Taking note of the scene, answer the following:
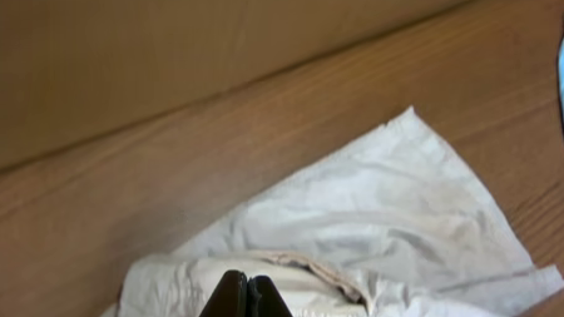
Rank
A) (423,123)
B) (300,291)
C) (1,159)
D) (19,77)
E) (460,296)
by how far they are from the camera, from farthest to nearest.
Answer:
(423,123), (460,296), (1,159), (300,291), (19,77)

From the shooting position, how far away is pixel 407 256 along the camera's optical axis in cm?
42.1

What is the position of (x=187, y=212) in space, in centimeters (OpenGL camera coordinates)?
(-9.5, -5.4, -40.4)

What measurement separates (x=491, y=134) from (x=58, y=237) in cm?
50.8

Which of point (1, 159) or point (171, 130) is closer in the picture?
point (1, 159)

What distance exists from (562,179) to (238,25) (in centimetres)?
44.3

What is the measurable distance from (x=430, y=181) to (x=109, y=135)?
35.2 centimetres

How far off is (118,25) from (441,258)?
0.375 metres

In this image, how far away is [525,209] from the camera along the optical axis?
1.628 feet

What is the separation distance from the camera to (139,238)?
0.384 m

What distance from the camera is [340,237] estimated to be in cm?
41.1

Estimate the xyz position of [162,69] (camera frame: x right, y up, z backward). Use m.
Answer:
(-0.104, 0.077, -0.343)

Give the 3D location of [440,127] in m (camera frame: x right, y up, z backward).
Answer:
(0.193, 0.039, -0.513)

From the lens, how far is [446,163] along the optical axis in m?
0.482

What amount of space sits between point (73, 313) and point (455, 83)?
512mm

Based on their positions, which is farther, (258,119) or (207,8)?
(258,119)

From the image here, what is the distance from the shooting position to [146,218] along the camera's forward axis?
15.45 inches

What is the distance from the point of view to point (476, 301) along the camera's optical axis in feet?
1.356

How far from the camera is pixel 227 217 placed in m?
0.411

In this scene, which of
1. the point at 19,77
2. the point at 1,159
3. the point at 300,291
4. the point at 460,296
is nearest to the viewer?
the point at 19,77

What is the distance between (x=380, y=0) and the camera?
43.5cm

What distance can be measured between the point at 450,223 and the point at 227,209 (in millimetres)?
239

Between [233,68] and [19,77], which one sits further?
[233,68]
